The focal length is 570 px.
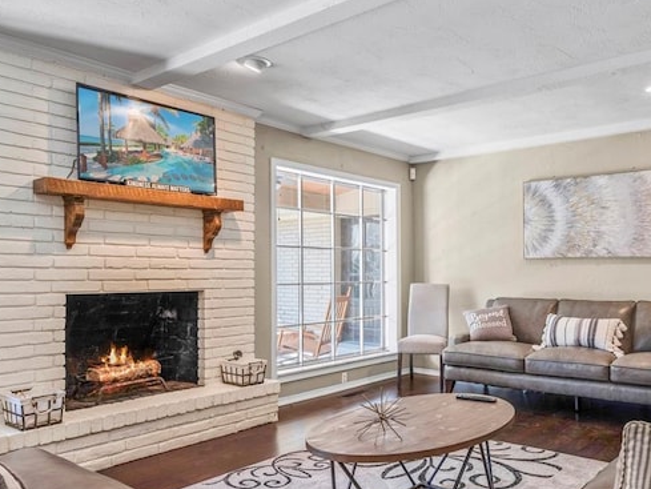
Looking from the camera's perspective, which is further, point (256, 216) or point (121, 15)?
point (256, 216)

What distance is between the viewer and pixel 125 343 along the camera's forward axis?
13.6ft

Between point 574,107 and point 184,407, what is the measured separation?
374 cm

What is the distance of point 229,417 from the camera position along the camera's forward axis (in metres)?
4.08

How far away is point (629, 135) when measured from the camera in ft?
16.3

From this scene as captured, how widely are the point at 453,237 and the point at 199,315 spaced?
3046 millimetres

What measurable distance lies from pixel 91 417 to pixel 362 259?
11.1 ft

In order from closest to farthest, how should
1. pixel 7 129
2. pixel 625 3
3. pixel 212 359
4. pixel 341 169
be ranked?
pixel 625 3 → pixel 7 129 → pixel 212 359 → pixel 341 169

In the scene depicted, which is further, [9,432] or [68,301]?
[68,301]

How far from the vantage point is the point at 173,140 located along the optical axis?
4043 millimetres

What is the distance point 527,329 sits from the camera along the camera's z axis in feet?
17.1

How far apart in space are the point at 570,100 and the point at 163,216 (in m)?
3.19

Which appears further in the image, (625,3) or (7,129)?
(7,129)

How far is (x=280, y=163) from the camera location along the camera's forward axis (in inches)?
199

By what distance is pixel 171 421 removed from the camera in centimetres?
376

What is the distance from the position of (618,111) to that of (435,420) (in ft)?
11.1

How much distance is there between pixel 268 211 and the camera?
16.1 ft

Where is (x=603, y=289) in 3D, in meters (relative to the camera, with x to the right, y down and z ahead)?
(2.56, 0.42, 5.09)

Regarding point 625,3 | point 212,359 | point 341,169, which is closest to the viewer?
point 625,3

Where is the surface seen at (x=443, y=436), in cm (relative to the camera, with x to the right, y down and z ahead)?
(49, 80, 233)

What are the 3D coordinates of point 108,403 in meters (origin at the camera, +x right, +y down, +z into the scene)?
(-1.40, 1.02, 3.76)

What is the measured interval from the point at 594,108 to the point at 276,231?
2.84 meters

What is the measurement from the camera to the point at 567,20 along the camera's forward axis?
292cm
